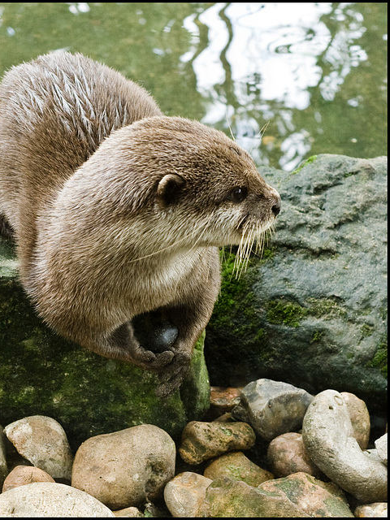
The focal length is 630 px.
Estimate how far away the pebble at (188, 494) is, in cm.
232.8
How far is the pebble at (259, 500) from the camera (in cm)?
207.2
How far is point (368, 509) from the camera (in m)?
2.309
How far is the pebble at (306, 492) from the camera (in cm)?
229.9
